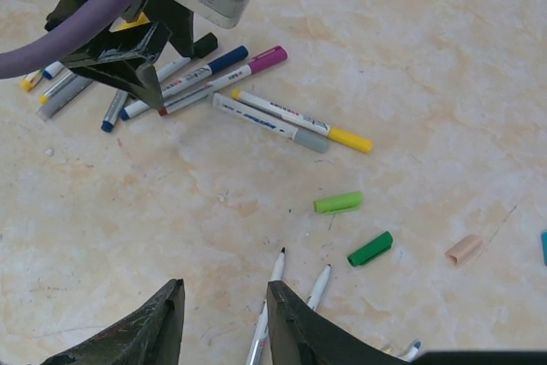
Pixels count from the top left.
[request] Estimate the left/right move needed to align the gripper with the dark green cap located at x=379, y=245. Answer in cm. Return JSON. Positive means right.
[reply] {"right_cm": 13}
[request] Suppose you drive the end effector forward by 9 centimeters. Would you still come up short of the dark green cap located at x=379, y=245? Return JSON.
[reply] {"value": true}
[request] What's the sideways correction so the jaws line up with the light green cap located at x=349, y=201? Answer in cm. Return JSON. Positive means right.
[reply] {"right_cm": 10}
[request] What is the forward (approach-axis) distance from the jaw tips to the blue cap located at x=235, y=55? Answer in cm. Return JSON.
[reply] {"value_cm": 30}
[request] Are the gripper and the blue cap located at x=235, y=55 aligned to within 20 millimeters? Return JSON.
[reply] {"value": false}
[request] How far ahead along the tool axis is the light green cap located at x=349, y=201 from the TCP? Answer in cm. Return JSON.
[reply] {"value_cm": 16}
